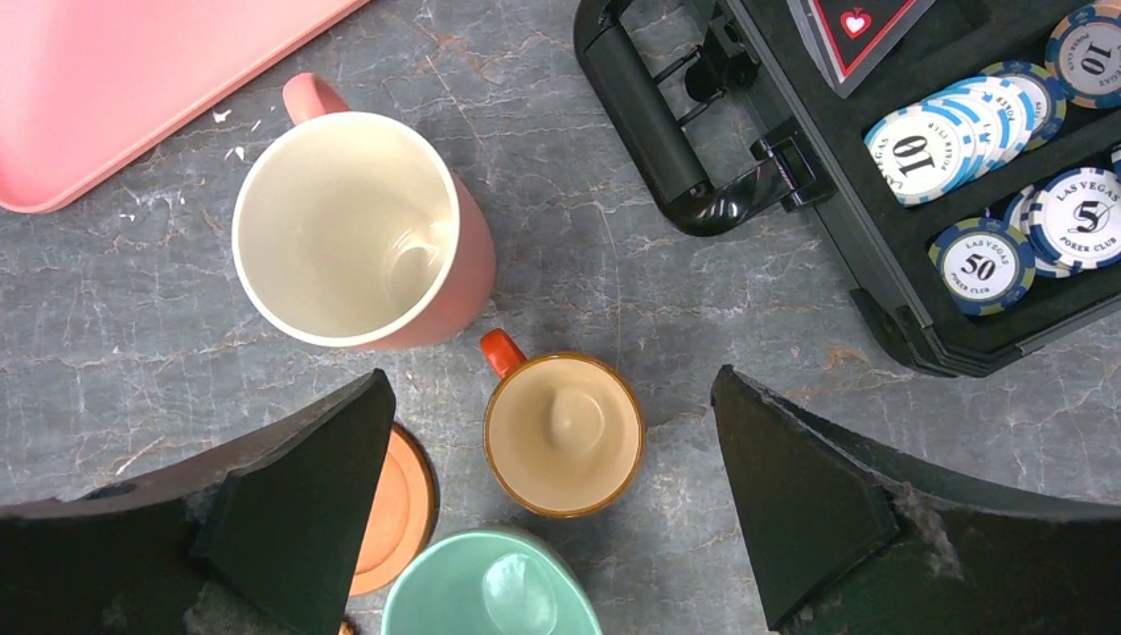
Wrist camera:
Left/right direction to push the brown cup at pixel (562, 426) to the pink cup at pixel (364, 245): left.
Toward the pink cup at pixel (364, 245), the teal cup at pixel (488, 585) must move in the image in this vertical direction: up.
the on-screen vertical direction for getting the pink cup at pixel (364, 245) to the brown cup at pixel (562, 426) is down
